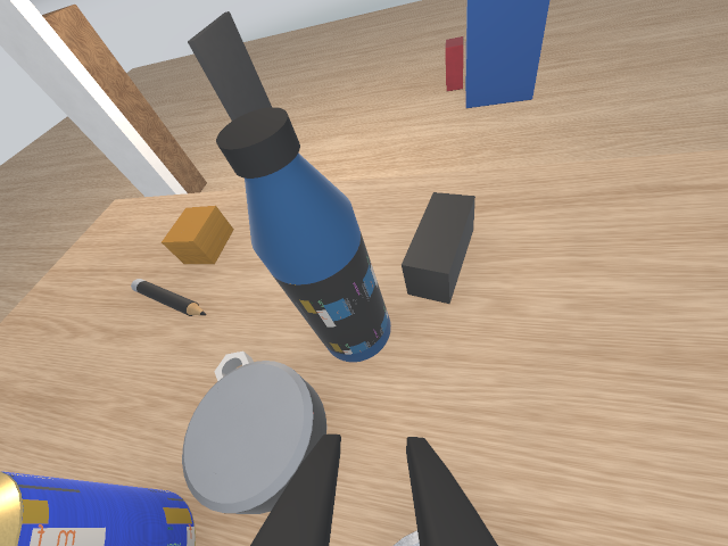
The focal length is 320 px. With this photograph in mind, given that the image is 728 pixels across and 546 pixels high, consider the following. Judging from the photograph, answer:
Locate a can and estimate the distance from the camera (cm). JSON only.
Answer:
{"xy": [250, 437], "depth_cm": 18.9}

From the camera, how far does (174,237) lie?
0.328 metres

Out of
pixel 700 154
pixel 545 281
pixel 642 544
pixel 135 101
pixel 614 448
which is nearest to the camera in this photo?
pixel 642 544

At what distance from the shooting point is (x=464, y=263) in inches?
10.70

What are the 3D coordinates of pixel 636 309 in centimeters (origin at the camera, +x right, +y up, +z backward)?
(18.4, -2.5, -21.7)

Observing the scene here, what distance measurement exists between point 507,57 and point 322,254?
2.113 m

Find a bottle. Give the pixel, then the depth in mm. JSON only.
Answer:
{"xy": [307, 236], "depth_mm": 144}

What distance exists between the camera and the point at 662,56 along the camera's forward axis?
184.4cm

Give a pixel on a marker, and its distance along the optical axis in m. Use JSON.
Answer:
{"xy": [167, 297], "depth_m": 0.309}

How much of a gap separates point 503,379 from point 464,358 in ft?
0.088

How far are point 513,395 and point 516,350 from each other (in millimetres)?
31

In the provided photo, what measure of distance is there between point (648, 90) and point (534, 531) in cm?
234.4

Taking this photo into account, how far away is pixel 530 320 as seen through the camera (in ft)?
0.751

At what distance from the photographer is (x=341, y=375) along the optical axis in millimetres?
236

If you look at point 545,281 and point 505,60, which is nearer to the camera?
point 545,281

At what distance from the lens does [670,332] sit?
204 millimetres

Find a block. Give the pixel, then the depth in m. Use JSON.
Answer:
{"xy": [439, 247], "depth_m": 0.237}

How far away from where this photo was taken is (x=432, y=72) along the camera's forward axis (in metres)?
2.397

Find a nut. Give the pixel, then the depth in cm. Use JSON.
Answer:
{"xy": [231, 363], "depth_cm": 25.4}

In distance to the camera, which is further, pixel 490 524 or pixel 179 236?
pixel 179 236

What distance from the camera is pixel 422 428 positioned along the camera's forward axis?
20.3 centimetres

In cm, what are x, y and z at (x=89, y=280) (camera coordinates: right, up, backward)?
(-32.5, -0.9, -37.9)
